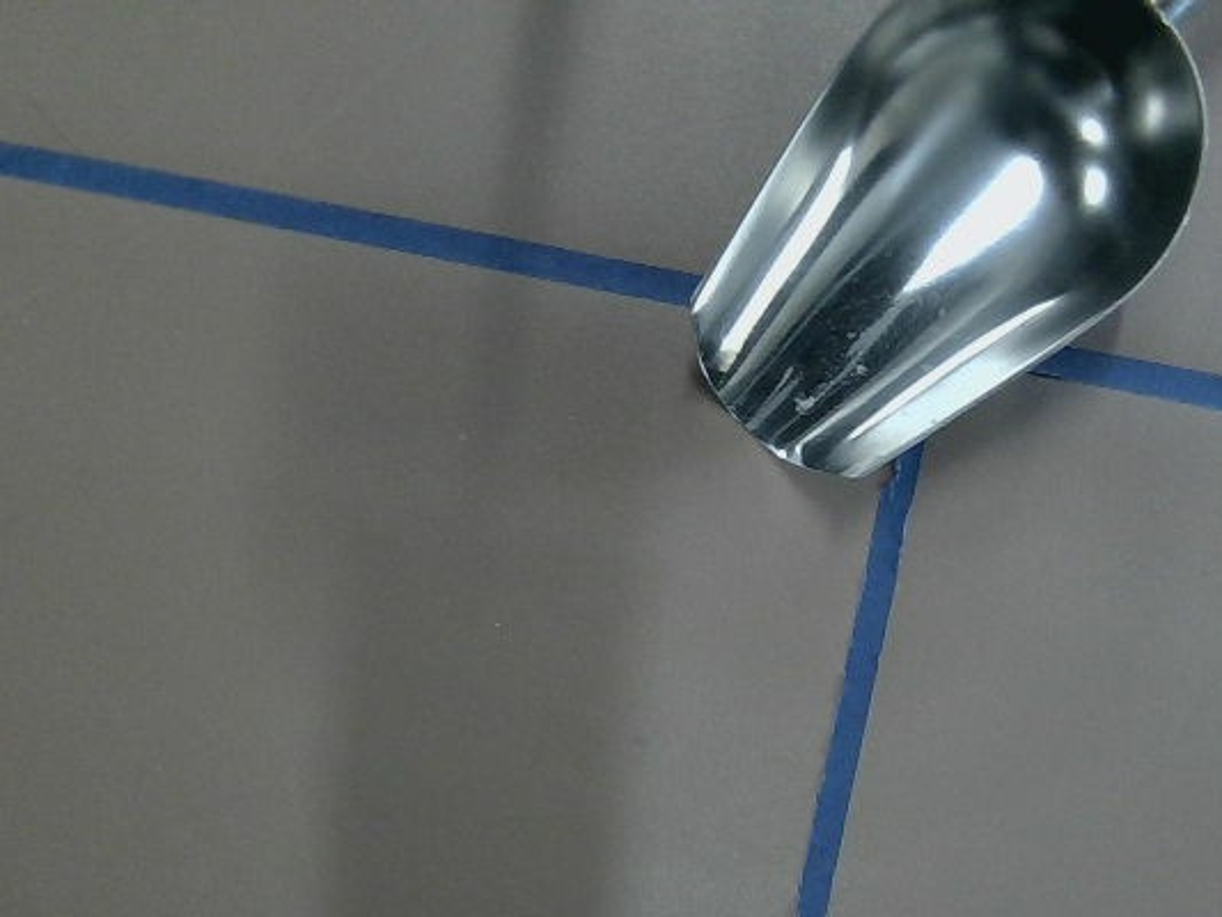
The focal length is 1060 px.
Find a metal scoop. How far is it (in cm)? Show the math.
Position in the image: (987, 182)
Endpoints: (810, 112), (1104, 313)
Span in the image = √((1104 - 810)² + (313 - 112)²) = 356 px
True span ≈ 9.6 cm
Depth = focal length · true span / span in the image = 1060 · 9.6 / 356 = 28.6 cm
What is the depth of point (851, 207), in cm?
29.6
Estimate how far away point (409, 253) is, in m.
0.321
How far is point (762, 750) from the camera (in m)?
0.333
